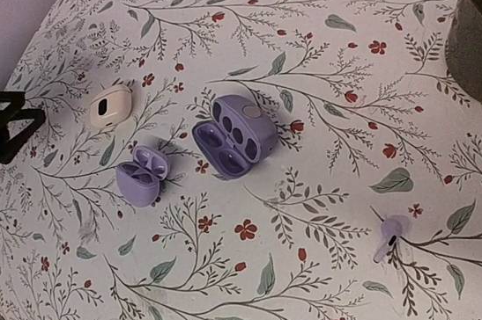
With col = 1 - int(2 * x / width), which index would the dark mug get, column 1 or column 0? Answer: column 0
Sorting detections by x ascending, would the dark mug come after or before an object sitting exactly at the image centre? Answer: after
